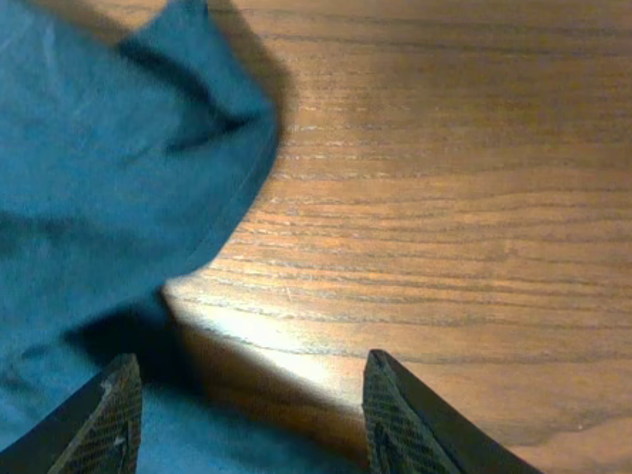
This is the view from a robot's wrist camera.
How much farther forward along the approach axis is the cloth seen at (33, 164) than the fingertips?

~6.3 inches

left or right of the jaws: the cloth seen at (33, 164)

Left

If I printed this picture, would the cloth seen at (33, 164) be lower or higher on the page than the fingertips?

Higher

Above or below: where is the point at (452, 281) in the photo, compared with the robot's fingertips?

Above

